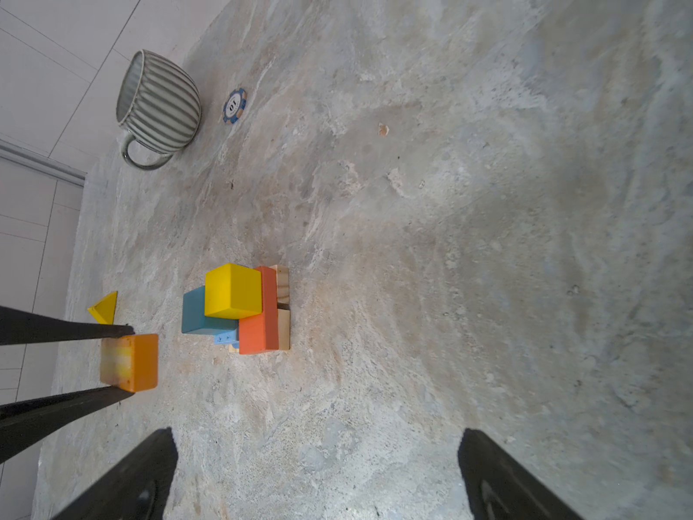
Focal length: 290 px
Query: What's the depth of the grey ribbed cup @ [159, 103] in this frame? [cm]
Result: 32.9
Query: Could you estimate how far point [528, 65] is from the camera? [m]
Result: 0.180
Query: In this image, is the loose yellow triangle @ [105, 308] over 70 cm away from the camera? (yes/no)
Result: no
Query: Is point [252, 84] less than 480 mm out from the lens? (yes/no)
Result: yes
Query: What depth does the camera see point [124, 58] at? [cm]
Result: 47.6
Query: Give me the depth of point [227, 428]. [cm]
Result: 24.2
